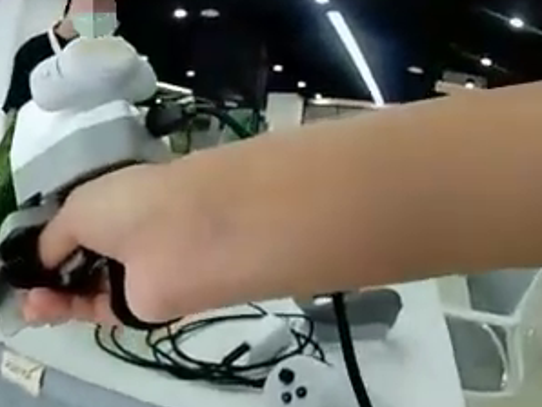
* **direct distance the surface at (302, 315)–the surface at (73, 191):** 371 millimeters
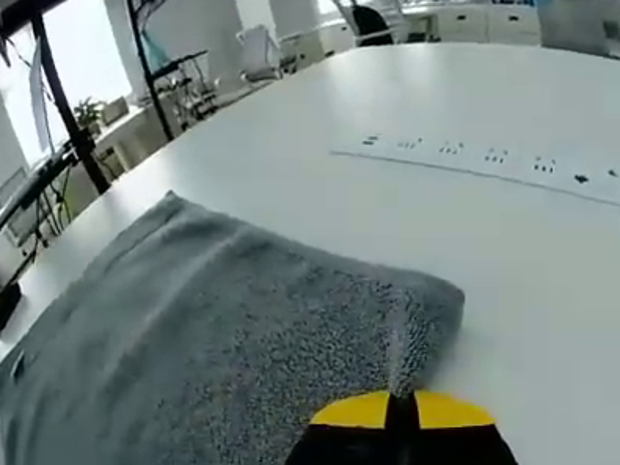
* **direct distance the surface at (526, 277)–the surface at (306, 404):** 126 millimeters
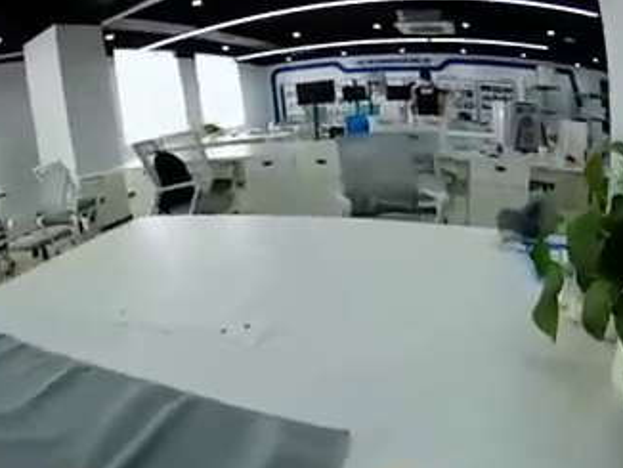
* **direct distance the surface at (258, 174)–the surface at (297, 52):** 4502 millimeters
